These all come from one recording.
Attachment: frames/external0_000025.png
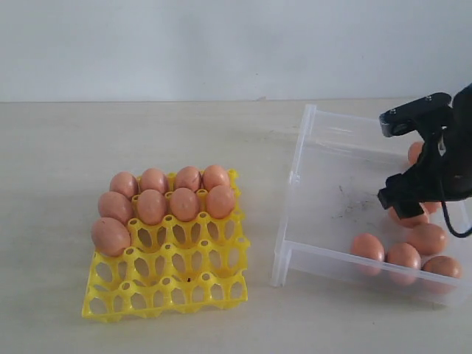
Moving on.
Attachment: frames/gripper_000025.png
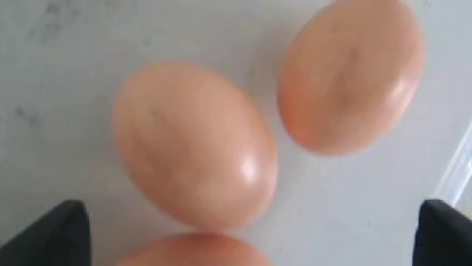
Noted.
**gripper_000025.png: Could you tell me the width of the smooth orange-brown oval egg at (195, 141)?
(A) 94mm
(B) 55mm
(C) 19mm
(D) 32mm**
B

